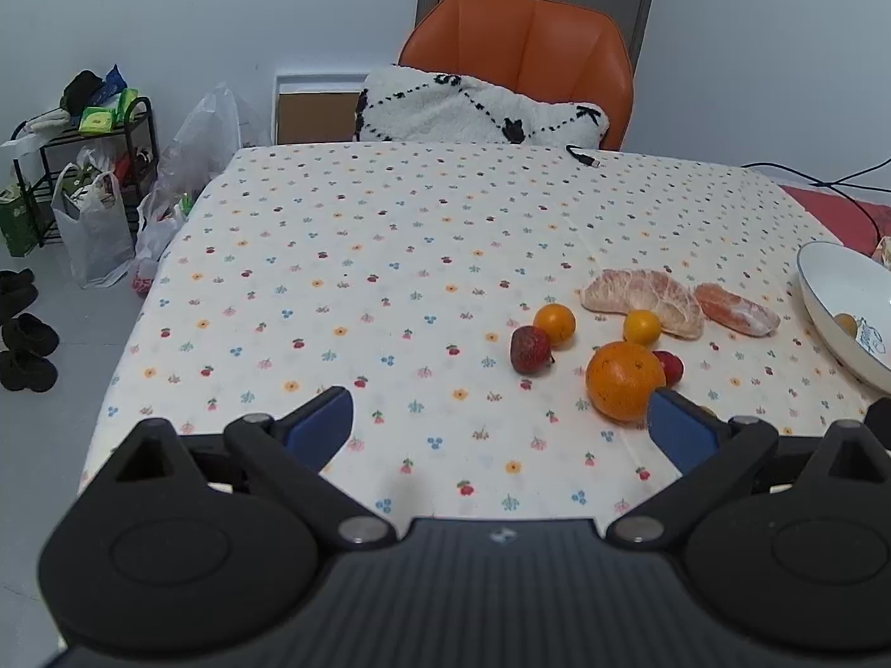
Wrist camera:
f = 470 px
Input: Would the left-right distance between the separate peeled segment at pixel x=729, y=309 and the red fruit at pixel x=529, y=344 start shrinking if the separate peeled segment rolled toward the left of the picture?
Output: Yes.
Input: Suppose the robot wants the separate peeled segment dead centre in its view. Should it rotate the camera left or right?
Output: Right.
